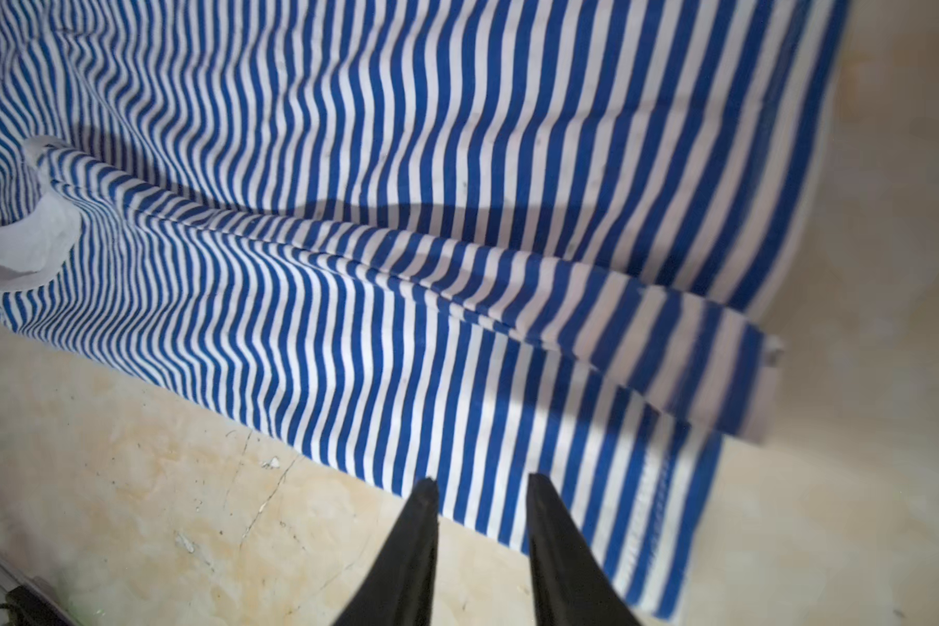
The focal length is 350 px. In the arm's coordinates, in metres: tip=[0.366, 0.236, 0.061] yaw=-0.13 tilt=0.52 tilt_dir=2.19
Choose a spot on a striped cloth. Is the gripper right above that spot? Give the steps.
Striped cloth: pixel (442, 227)
Where the gripper would land: (520, 430)
Offset right in the picture ~ -0.031 m
Offset up in the picture ~ 0.075 m
Picture right, in the arm's axes = (cos(yaw), sin(yaw)) = (cos(-0.13), sin(-0.13)) = (0.992, -0.130)
Picture up, in the arm's axes = (-sin(yaw), cos(yaw)) = (0.130, 0.992)
Move = offset right * picture right + offset up * picture up = -0.031 * (0.992, -0.130) + 0.075 * (0.130, 0.992) = (-0.021, 0.078) m
Target = tip + move = (0.366, 0.236) + (-0.021, 0.078) = (0.345, 0.314) m
Length of the move = sqrt((-0.021)**2 + 0.078**2) = 0.081 m
Lined up (within 0.02 m)? 0.081 >= 0.02, so no
